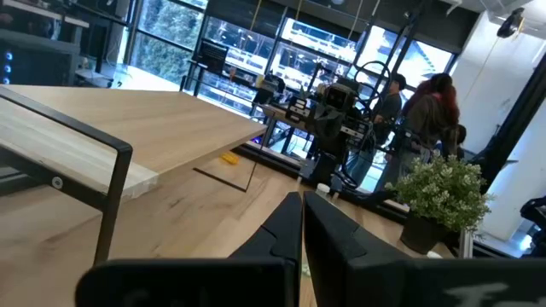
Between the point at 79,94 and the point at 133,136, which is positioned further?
the point at 79,94

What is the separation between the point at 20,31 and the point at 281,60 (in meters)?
2.86

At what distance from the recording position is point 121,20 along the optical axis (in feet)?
11.81

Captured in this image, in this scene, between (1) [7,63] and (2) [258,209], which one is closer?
(2) [258,209]

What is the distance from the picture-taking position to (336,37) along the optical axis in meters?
3.89

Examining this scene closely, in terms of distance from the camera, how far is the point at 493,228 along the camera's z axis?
3789 mm

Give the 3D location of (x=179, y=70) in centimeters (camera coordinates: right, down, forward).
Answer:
(-139.5, -124.5, 398.8)

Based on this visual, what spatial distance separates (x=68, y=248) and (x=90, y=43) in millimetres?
3862

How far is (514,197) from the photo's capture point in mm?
3685

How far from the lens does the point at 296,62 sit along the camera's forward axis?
13.135 feet

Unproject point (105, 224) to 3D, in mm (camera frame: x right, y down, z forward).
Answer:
(-103, 41, 166)

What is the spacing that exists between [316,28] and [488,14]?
241.3cm

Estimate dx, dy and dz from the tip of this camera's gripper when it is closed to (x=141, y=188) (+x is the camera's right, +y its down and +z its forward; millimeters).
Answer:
(-105, 3, 83)

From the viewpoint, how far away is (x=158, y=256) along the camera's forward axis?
33.4 centimetres

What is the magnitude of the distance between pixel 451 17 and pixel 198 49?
3.69m

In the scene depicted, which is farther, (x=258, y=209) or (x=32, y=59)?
(x=32, y=59)

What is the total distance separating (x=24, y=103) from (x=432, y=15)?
496.1cm

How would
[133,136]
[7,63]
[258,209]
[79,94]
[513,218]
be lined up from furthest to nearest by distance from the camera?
[513,218] > [7,63] > [258,209] > [79,94] > [133,136]

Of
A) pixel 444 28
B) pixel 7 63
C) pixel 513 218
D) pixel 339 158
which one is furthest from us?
pixel 444 28

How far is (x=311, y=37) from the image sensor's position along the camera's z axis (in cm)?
391.7

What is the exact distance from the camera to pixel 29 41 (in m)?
2.57

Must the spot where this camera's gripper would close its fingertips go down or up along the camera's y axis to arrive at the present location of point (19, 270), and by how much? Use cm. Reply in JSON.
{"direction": "down", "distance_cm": 8.8}

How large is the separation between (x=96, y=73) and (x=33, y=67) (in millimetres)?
841

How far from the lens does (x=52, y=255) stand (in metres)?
0.28

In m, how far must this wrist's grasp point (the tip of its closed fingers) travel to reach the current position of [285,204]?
0.02

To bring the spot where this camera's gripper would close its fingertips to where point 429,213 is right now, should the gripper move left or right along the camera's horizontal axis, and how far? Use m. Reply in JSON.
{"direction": "right", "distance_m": 0.294}

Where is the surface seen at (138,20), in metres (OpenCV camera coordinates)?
(-1.952, -1.926, 3.891)
